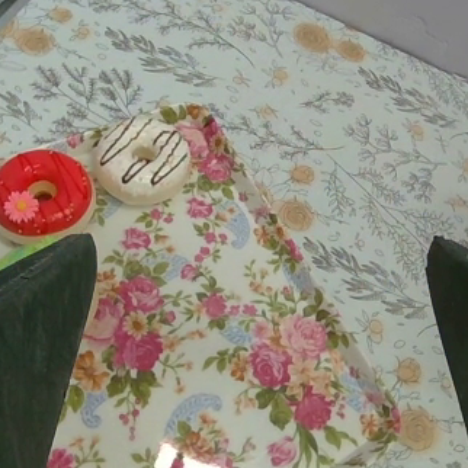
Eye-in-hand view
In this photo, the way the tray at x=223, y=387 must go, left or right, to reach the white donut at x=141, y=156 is left.
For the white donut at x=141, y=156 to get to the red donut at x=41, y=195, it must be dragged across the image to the left.
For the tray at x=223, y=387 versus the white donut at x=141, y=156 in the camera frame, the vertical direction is down.
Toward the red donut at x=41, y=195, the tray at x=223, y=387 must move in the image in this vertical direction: up.
